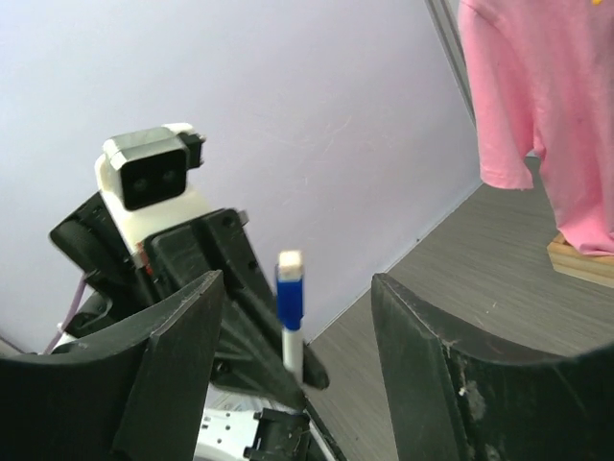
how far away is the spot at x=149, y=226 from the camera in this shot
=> 22.8 cm
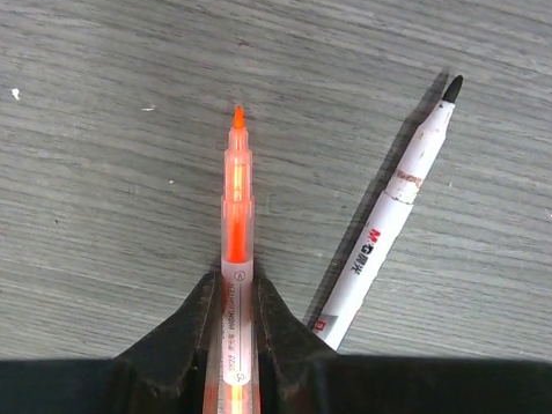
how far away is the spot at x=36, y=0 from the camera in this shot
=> 11.5 cm
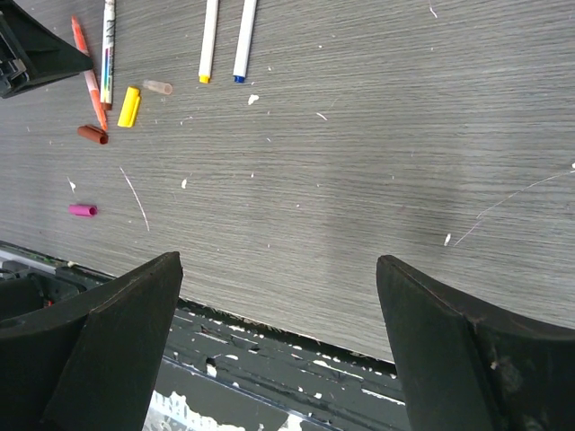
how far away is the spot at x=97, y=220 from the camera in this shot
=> 41.3 cm
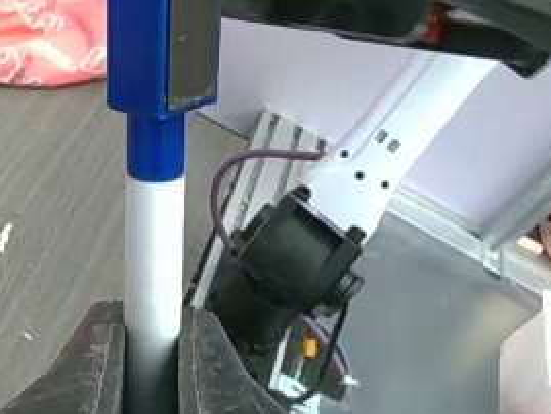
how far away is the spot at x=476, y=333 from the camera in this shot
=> 82.9 cm
